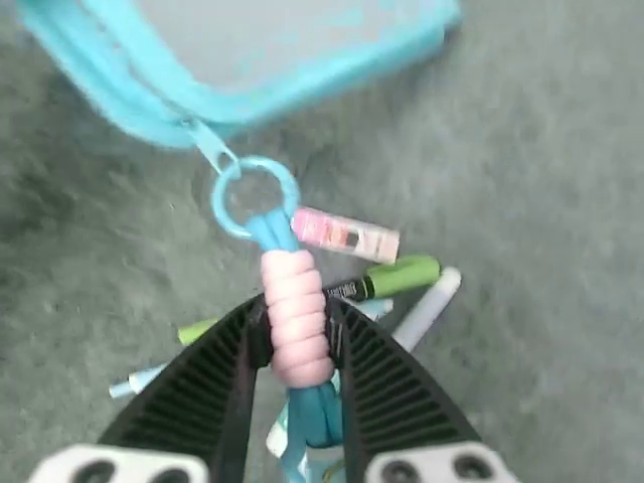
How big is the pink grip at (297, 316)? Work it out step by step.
Physical size: about 3.8 cm
Opposite edges: (290, 253), (305, 387)
Size in pixels = sqrt((305 - 290)^2 + (387 - 253)^2) = 135 px
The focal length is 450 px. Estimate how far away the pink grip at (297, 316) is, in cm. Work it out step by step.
Distance = focal length * physical size / size in pixels = 450 * 3.8 / 135 = 12.7 cm
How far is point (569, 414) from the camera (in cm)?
26.6
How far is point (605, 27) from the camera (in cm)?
30.8
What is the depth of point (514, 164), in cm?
27.9
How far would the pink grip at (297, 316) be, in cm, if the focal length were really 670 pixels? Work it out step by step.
Distance = focal length * physical size / size in pixels = 670 * 3.8 / 135 = 18.9 cm
